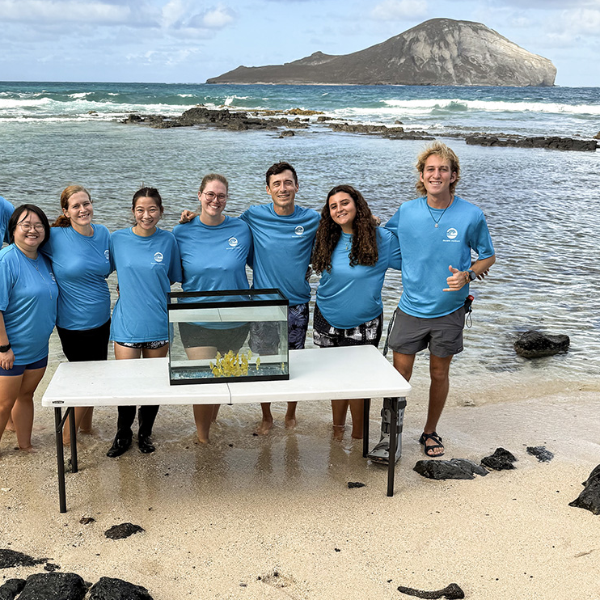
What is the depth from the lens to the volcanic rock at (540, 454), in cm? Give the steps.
Opposite edges: (527, 446), (549, 461)
Physical size across the view ≈ 19.0 cm
Size in pixels = √((549 - 527)² + (461 - 446)²) = 27 px
Focal length ≈ 700 px
Distance from the camera = focal length × physical size / size in pixels = 700 × 19.0 / 27 = 492.6 cm
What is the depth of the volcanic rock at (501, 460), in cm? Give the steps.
Opposite edges: (480, 461), (516, 458)
Physical size across the view ≈ 24.4 cm
Size in pixels = √((516 - 480)² + (461 - 458)²) = 36 px
Distance from the camera = focal length × physical size / size in pixels = 700 × 24.4 / 36 = 474.4 cm
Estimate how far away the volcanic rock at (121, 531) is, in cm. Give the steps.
Opposite edges: (104, 535), (140, 526)
Physical size across the view ≈ 20.8 cm
Size in pixels = √((140 - 104)² + (535 - 526)²) = 37 px
Distance from the camera = focal length × physical size / size in pixels = 700 × 20.8 / 37 = 393.5 cm
